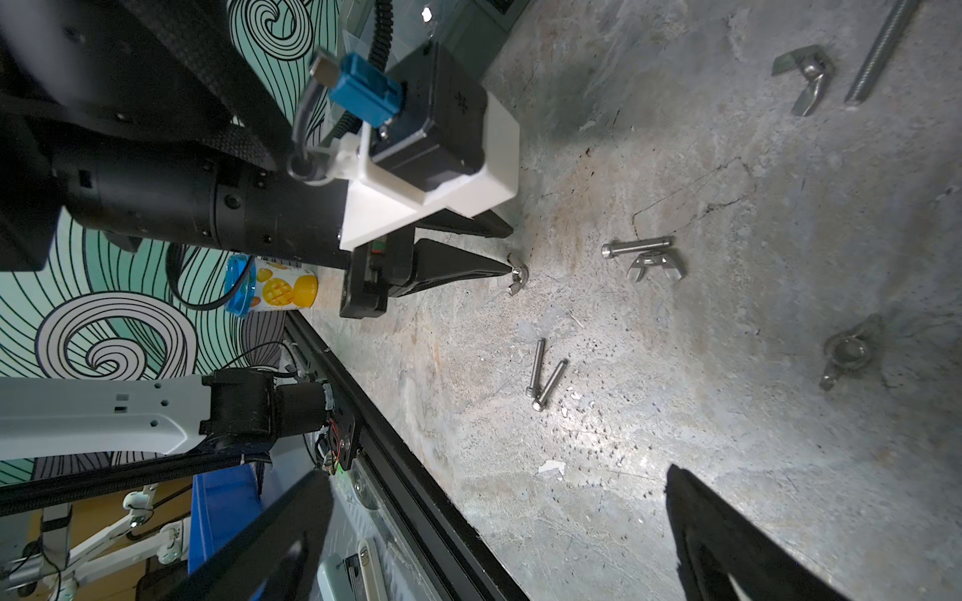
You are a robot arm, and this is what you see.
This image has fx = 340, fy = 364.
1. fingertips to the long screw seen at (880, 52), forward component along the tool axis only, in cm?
8.9 centimeters.
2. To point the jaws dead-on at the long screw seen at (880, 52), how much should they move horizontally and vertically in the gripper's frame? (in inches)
Right by 5.7 inches; up by 4.3 inches.
